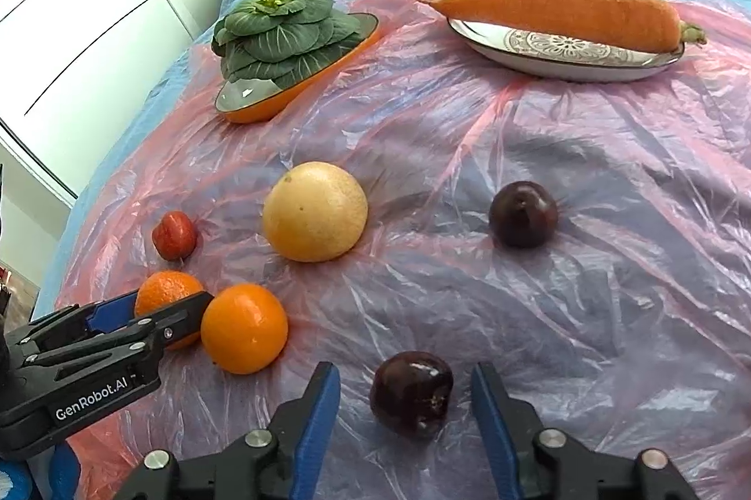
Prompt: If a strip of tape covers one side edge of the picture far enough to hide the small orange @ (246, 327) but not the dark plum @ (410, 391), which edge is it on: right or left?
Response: Left.

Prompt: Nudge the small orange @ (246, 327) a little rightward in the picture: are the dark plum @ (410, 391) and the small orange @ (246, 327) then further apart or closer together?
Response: Closer together.

